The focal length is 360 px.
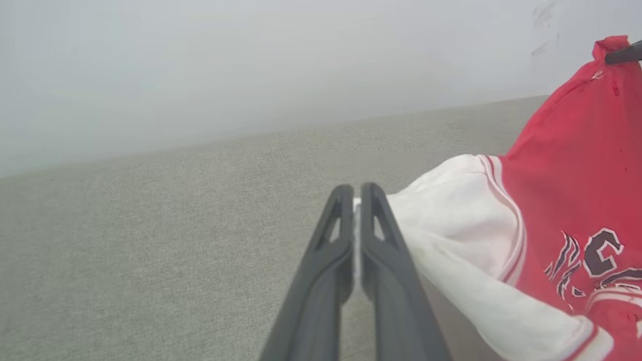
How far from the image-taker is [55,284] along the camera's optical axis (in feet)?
1.026

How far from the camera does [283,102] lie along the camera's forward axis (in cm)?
68.2

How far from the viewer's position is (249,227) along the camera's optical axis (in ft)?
1.155

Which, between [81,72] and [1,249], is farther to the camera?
[81,72]

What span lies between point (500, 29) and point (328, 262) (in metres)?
0.828

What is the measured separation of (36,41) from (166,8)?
180mm

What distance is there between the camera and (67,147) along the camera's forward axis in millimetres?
626

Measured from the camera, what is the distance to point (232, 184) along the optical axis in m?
0.407

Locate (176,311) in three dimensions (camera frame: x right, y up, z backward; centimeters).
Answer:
(-11.0, -10.1, -28.8)

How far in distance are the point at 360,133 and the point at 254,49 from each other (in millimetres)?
252

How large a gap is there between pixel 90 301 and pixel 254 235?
0.439 feet

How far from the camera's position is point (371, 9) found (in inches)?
24.33

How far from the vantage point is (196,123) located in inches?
26.02

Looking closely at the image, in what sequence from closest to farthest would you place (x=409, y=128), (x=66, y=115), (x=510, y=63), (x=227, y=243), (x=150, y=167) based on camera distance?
(x=227, y=243) → (x=150, y=167) → (x=409, y=128) → (x=66, y=115) → (x=510, y=63)

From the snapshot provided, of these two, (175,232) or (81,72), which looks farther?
(81,72)

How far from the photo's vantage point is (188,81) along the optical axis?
0.612 m

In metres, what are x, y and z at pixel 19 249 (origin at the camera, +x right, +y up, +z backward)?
(-0.270, -0.062, -0.346)

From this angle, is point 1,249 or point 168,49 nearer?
point 1,249

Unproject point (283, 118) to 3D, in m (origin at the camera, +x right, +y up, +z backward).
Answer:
(-0.072, 0.122, -0.703)

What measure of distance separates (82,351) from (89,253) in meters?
0.096

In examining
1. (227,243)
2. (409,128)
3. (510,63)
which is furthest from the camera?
(510,63)

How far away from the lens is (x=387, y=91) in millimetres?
731

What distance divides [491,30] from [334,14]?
362mm
